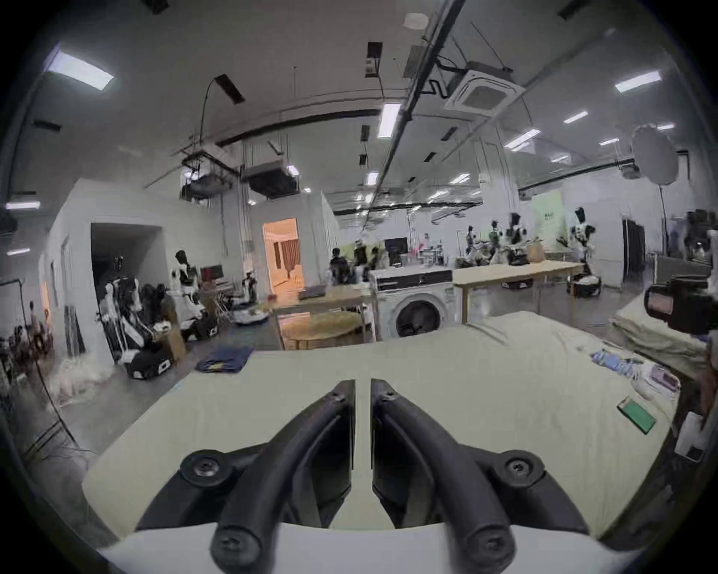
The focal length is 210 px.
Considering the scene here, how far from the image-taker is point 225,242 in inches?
210.04

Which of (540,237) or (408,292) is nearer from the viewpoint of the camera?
(408,292)

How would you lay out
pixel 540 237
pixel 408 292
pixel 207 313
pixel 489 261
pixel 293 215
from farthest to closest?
pixel 293 215 → pixel 489 261 → pixel 540 237 → pixel 207 313 → pixel 408 292

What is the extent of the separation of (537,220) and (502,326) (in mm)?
5090

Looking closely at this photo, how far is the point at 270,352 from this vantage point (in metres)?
1.073

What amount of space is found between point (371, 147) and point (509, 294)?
7183mm

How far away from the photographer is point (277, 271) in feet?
20.994

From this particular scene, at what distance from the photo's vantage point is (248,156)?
16.781ft

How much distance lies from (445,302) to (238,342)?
2894 millimetres

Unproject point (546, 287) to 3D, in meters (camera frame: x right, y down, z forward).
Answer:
(3.821, -0.011, 3.272)

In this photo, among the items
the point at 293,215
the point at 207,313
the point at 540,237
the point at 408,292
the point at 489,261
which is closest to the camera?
the point at 408,292

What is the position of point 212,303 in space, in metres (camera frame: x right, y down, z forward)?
(-3.119, 0.337, 3.822)

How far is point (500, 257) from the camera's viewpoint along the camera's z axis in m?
4.689

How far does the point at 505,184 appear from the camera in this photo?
524.1 centimetres

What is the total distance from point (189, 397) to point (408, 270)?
1.588 m

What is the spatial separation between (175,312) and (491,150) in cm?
977.7

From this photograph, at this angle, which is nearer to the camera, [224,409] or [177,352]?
[224,409]

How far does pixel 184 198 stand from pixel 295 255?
3804mm

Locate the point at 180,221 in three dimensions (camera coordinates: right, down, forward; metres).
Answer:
(-4.304, -1.584, 3.765)

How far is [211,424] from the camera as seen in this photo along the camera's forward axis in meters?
0.480

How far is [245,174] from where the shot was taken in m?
4.377

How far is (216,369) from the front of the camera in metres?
0.821

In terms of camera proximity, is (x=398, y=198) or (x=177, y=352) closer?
(x=177, y=352)
